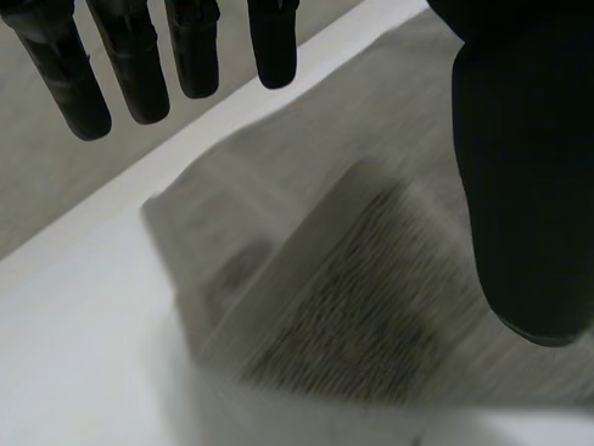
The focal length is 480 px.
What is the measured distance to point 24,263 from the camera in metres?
0.546

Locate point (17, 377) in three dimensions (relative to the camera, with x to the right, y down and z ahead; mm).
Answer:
(-204, 112, 336)

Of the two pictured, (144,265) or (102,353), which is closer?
(102,353)

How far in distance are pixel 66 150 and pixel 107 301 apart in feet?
1.128

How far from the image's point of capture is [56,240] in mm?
554

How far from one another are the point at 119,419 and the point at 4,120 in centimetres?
48.6

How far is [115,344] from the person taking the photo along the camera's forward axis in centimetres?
30.7

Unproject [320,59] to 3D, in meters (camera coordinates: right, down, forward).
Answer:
(0.031, -0.214, 0.634)

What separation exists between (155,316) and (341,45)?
46.0cm

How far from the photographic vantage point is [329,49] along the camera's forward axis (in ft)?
2.138

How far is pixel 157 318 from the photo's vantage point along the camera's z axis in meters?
0.309

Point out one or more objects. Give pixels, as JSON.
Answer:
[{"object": "towel", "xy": [379, 310]}]

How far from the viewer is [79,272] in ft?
1.433

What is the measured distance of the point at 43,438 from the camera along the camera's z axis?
0.876 feet

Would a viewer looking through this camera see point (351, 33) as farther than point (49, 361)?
Yes

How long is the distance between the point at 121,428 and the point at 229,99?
1.755ft

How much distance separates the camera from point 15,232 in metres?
0.614
